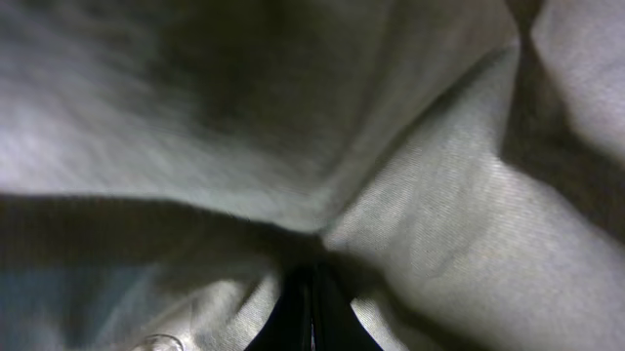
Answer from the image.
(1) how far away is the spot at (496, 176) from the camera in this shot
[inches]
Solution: 4 inches
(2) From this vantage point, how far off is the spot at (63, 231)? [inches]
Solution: 4 inches
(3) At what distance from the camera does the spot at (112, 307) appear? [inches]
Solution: 4 inches
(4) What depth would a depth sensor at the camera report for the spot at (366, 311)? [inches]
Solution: 4 inches
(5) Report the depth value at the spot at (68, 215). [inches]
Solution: 4 inches
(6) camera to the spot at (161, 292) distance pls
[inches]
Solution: 4 inches
